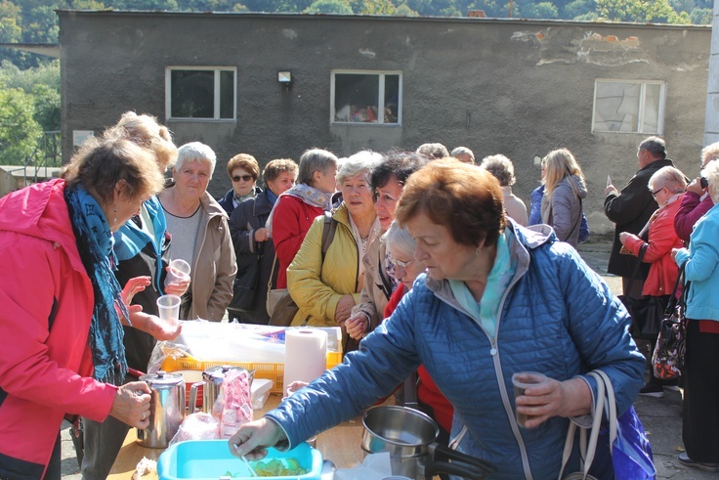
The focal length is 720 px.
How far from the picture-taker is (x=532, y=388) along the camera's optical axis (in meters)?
1.80

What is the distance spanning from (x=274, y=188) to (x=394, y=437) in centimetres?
432

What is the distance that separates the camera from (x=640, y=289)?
6086 millimetres

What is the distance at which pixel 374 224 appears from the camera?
3686 millimetres

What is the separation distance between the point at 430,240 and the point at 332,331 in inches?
53.9

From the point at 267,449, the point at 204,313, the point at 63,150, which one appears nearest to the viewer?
the point at 267,449

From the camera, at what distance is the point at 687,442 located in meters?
4.68

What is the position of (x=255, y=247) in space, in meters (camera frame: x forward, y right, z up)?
(5.76, -0.84, -0.06)

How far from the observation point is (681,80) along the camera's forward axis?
14479 mm

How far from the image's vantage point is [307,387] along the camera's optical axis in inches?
83.3

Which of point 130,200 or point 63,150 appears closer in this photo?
point 130,200

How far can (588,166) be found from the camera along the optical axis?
1471 cm

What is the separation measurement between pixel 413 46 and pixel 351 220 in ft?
36.3

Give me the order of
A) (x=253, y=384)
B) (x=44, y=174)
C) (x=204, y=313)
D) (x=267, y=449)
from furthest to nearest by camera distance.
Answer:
(x=44, y=174) > (x=204, y=313) > (x=253, y=384) > (x=267, y=449)

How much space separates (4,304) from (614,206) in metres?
5.70

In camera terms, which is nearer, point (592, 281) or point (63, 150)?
point (592, 281)

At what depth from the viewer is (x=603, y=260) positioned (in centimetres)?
1306

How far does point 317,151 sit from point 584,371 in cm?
326

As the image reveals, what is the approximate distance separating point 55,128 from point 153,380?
49.0m

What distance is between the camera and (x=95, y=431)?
3.17 meters

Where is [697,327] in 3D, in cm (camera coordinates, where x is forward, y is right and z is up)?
(459, 215, -55)

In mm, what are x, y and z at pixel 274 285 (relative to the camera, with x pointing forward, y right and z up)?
(5509, -656, -352)
